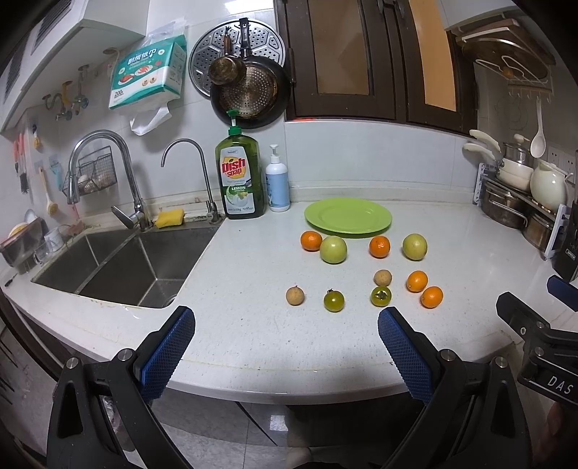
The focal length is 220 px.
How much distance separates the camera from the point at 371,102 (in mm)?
572

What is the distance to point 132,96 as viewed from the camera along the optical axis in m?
0.401

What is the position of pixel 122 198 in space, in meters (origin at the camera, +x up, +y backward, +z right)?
(0.183, -0.701, -0.658)

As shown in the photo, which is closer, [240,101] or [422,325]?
[422,325]

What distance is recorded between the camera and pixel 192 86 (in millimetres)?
505

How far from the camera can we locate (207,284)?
36.2 cm

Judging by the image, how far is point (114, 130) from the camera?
0.557 metres

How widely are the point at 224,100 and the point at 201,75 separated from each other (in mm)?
140

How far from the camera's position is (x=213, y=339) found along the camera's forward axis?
0.263 m

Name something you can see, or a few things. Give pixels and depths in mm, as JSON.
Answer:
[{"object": "steel sink", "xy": [119, 267], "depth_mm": 539}, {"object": "white speckled desk", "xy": [253, 325], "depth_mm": 283}]

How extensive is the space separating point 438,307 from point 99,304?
601 mm

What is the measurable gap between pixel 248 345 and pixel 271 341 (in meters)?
0.030

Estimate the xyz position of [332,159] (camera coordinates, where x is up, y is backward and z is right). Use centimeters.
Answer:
(25.4, -62.1, 13.7)

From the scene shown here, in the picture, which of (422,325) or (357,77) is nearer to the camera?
(422,325)

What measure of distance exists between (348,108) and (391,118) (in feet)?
0.498

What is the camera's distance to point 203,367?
0.737 feet

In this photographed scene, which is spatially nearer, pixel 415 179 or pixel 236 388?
pixel 236 388

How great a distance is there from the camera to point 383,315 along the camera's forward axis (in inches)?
3.98
